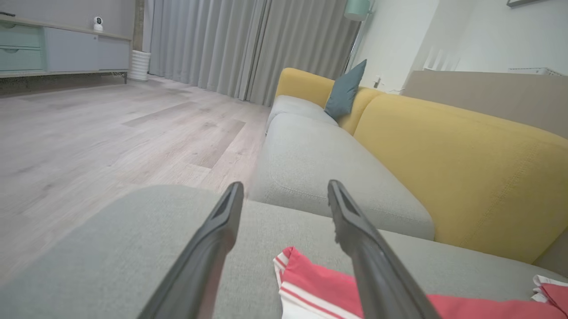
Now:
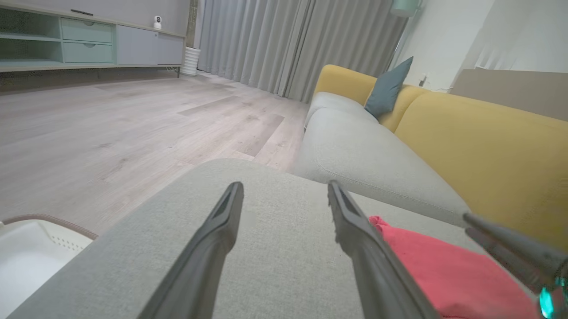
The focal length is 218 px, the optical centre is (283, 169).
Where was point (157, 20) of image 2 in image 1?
[97, 21]
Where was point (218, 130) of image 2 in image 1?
[170, 140]
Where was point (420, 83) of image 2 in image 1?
[375, 85]
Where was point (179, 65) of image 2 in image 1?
[125, 70]
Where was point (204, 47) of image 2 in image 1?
[156, 49]
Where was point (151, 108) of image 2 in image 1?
[89, 120]
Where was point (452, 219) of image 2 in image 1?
[412, 227]
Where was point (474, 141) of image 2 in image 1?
[427, 142]
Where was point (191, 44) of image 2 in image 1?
[140, 47]
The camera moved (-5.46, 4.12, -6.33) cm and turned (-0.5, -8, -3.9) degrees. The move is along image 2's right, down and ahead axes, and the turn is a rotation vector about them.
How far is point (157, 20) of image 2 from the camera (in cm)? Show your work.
Match in image 1: (97, 21)
Lens distortion: too large to triangulate
Depth by eye: about 240.9 cm
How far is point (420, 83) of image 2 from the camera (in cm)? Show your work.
Match in image 1: (375, 85)
Lens distortion: small
Without the rotation = (375, 85) rotated by (0.5, 8, 3.9) degrees = (420, 84)
Parallax in y = 84 - 83 = 1 px, too small to triangulate
Depth by eye: about 207.9 cm
